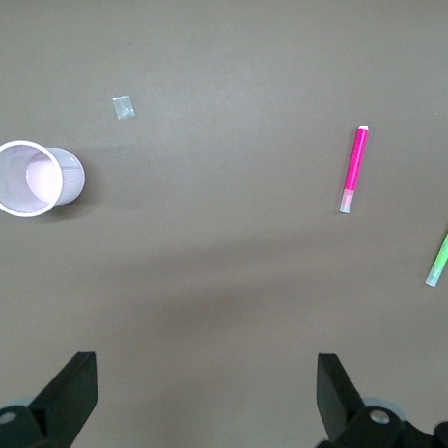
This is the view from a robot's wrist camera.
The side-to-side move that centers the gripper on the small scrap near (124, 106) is 5.4 in left.
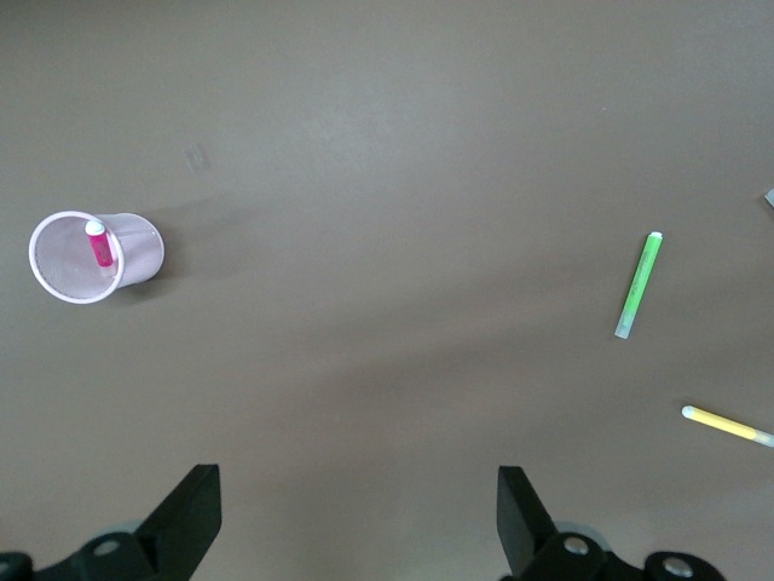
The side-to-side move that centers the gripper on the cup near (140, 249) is 9.8 in left.
